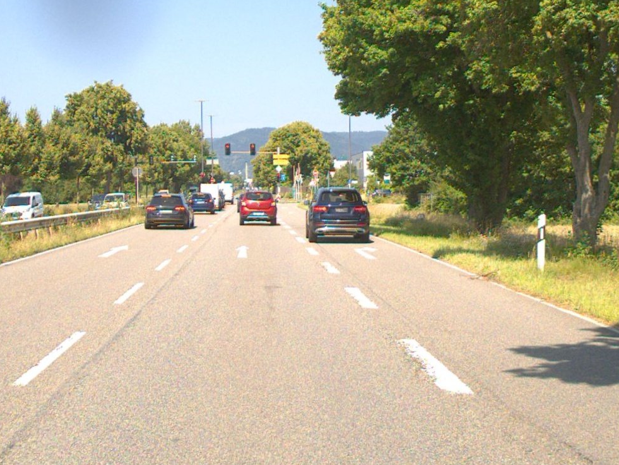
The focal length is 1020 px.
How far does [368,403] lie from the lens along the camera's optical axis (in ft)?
24.7

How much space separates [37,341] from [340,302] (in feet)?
16.4

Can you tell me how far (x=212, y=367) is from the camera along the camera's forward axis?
895cm

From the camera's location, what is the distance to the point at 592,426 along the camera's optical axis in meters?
6.86

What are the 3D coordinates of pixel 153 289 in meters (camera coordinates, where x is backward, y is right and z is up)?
(-15.87, -2.45, -0.85)

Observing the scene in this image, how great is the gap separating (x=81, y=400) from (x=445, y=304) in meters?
7.75

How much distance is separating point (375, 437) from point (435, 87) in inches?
988

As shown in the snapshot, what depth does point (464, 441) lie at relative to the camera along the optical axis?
6.49 m

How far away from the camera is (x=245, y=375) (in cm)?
856

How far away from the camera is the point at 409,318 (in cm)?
1270

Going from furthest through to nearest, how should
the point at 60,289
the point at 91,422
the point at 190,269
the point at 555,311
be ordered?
1. the point at 190,269
2. the point at 60,289
3. the point at 555,311
4. the point at 91,422

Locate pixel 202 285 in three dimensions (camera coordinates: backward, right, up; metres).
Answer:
(-16.63, -1.75, -0.82)

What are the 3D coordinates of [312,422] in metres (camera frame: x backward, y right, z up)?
(-6.95, 0.01, -1.22)

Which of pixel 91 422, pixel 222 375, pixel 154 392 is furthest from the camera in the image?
pixel 222 375

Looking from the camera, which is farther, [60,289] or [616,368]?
[60,289]

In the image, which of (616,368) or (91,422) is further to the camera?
(616,368)

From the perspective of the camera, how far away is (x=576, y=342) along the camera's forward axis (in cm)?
1082

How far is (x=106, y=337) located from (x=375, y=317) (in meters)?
3.54

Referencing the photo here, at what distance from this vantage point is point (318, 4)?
3507cm

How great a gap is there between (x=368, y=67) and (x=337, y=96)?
408 cm

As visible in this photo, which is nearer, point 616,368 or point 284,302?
point 616,368

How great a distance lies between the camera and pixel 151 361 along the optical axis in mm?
9248

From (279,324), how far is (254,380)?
11.5 ft
